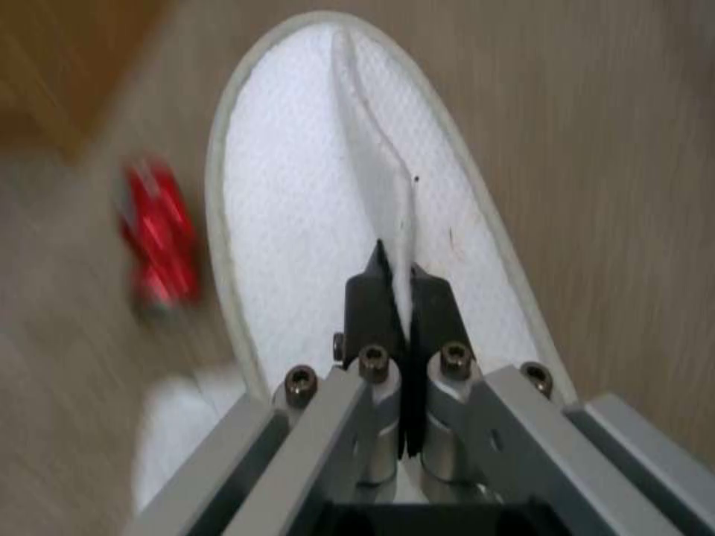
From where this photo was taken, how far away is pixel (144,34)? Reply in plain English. Somewhere near 527 millimeters.
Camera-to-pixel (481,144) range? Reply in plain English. Roughly 430 millimeters from the viewpoint.
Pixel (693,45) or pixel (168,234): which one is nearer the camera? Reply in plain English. pixel (168,234)
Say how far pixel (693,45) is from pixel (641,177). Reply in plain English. That's roughly 213 millimeters.
